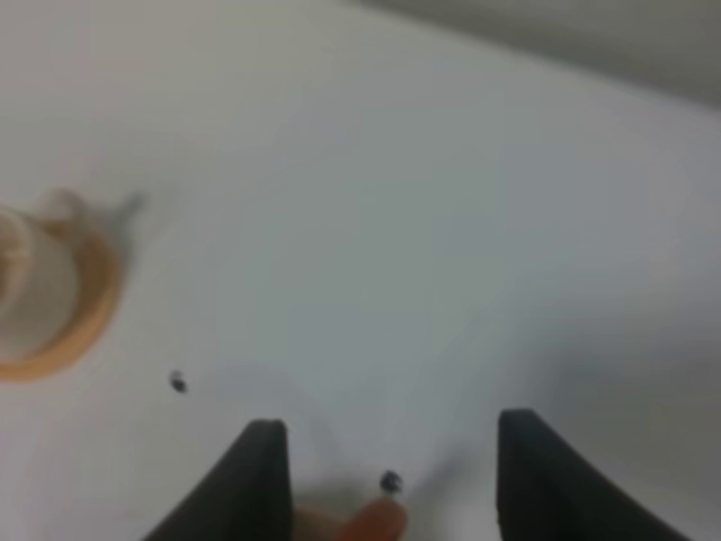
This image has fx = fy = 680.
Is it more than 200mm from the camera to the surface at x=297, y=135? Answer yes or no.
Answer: yes
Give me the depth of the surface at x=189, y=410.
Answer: around 27.0cm
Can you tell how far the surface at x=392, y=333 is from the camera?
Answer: around 26.9cm
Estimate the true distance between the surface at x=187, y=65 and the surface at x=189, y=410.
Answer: around 17.7cm
